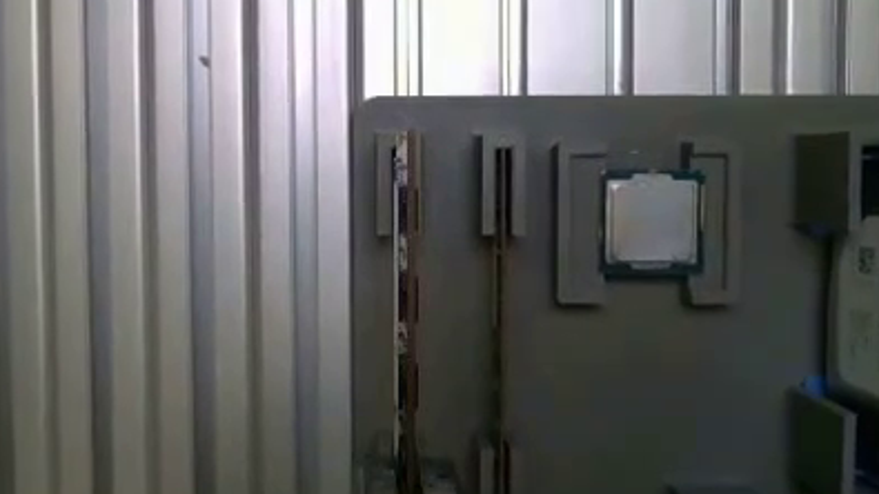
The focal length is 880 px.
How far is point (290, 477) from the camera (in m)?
0.334
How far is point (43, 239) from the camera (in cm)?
33.5
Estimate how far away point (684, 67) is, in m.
0.320
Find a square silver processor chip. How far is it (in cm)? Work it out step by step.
Position in the image: (648, 208)
Edge pixels: (653, 172), (653, 272)
Span in the image = 272 − 172 = 100 px
Physical span ≈ 3.5 cm
Distance = focal length × physical span / span in the image = 880 × 3.5 / 100 = 30.8 cm
